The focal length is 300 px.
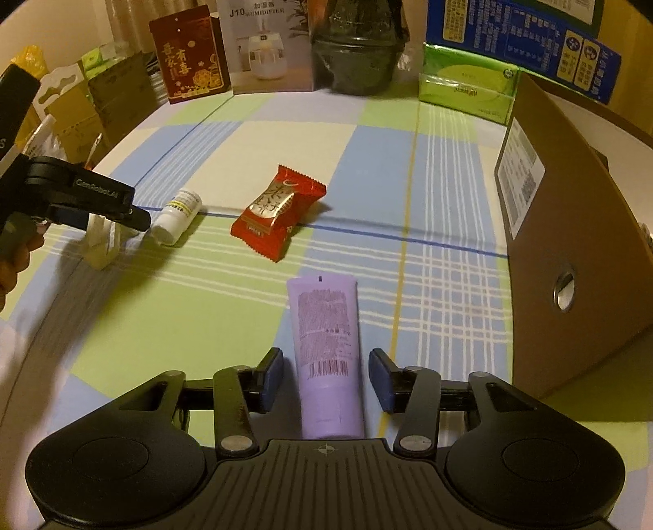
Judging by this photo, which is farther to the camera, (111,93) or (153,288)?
(111,93)

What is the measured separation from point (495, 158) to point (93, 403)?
1.404 ft

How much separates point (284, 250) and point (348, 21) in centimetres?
31.7

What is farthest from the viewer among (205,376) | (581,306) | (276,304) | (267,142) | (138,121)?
(138,121)

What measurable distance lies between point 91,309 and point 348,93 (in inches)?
16.07

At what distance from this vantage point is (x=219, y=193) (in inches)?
10.14

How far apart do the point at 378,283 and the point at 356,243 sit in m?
0.036

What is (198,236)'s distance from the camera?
0.750ft

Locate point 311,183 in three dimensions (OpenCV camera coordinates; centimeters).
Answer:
(-1.0, -7.6, 22.2)

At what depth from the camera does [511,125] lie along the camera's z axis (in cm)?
20.3

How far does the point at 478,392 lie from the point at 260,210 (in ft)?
0.601

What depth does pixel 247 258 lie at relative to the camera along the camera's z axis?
8.39 inches

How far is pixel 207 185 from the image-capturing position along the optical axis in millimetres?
266

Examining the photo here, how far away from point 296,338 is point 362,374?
0.127 feet

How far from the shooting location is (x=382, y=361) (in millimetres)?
116

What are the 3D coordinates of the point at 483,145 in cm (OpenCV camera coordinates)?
(18.6, -16.2, 29.7)

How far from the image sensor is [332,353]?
13.4cm

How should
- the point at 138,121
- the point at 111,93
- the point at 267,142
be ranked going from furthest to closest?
the point at 138,121 > the point at 111,93 > the point at 267,142

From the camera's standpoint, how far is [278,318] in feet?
0.604

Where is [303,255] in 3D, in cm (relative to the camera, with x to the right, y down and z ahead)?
(-1.5, -1.9, 21.2)

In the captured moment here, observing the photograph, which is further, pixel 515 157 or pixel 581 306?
pixel 515 157

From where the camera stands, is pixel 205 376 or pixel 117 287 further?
pixel 117 287

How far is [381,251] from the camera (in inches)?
8.31
